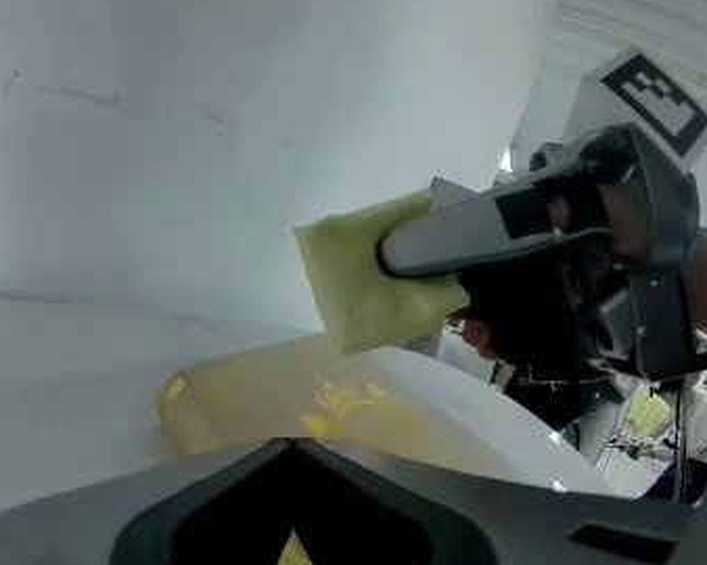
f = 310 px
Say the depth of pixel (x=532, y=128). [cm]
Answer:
319.2
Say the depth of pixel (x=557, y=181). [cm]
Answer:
13.2
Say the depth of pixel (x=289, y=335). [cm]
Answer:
32.3
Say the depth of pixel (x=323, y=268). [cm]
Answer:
16.1
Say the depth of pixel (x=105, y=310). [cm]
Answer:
21.0
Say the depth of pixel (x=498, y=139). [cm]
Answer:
132.5
